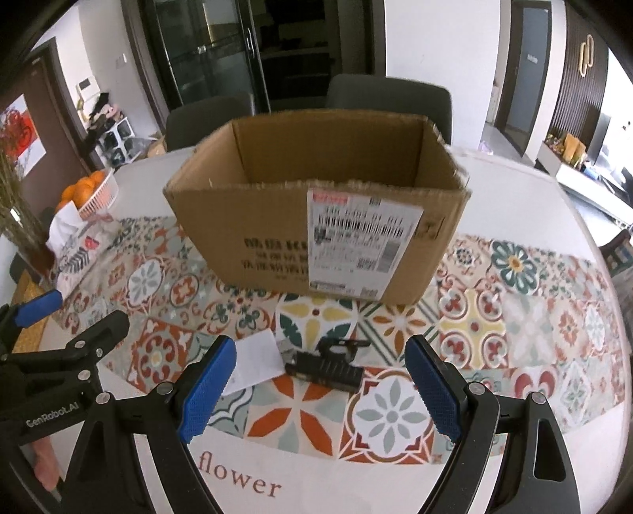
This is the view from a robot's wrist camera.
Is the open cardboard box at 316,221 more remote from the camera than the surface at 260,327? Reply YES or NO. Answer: NO
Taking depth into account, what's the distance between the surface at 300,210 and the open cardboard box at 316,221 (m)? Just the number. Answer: 0.014
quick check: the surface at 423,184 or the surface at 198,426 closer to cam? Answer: surface at 198,426
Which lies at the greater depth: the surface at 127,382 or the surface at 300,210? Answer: surface at 127,382
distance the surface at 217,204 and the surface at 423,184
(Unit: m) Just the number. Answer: 0.201
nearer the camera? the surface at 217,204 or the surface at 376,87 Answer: surface at 217,204
